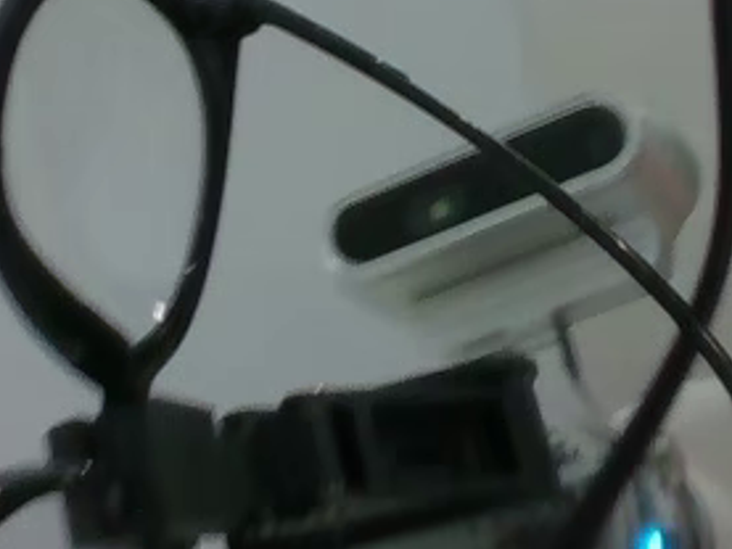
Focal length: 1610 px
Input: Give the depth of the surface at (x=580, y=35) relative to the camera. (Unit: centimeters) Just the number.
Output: 175.3
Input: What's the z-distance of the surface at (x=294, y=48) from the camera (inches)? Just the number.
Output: 31.5
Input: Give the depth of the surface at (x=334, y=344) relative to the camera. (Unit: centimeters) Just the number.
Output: 79.1
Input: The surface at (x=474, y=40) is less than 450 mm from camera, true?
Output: Nope.
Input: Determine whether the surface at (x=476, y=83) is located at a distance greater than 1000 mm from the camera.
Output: Nope.
